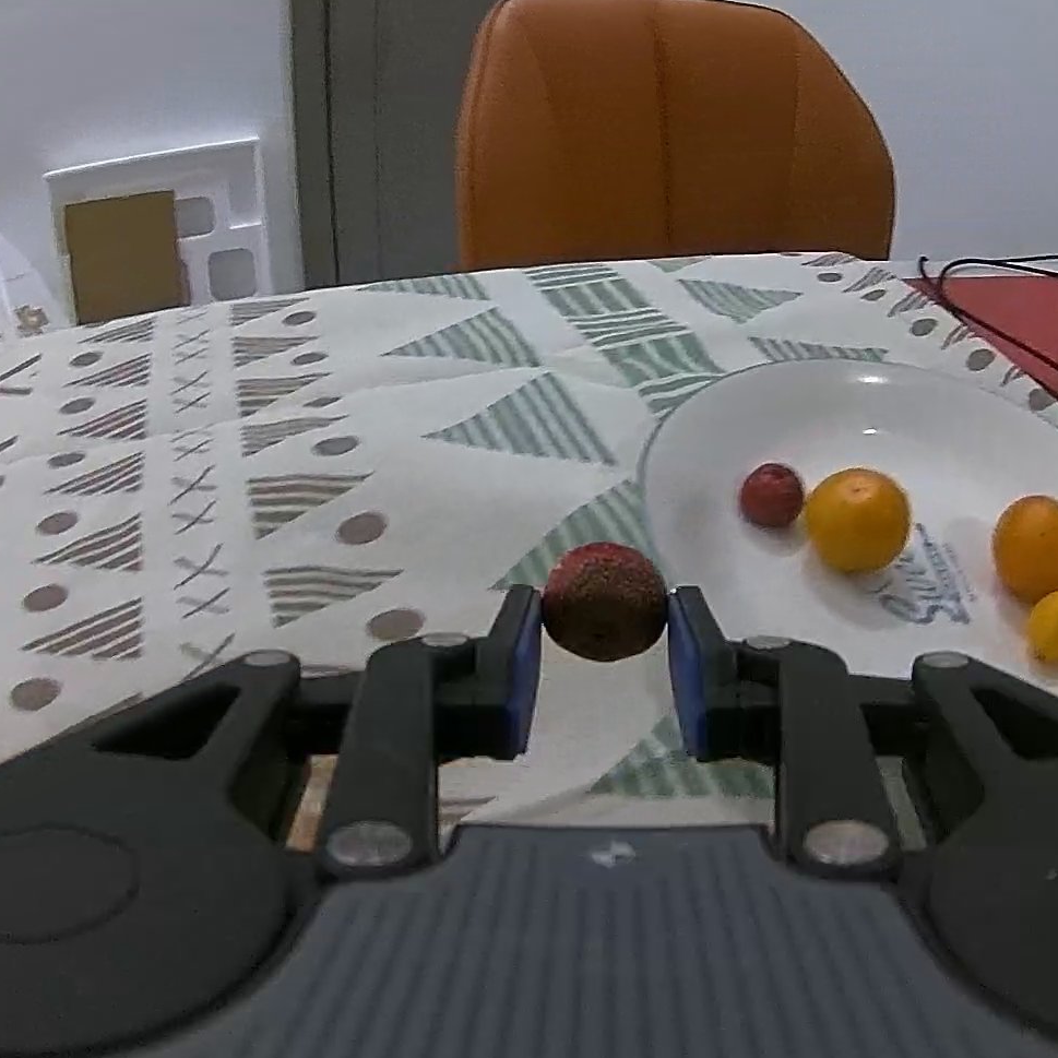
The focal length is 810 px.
(1) Starting from the middle of the photo, should the arm slide right or left to avoid the small yellow fruit at 857,514?
Solution: left
(2) Which side edge, left or right, would the small yellow fruit at 857,514 leave the frame through if it took the shortest horizontal path out?
Solution: right
(3) Suppose the arm on whichever side of the frame is closer handles the patterned cloth at 8,544. Is that the left-side arm?
Solution: yes
(4) Does the right half of the photo contain less or more of the patterned cloth at 8,544 than the left half?
Solution: less
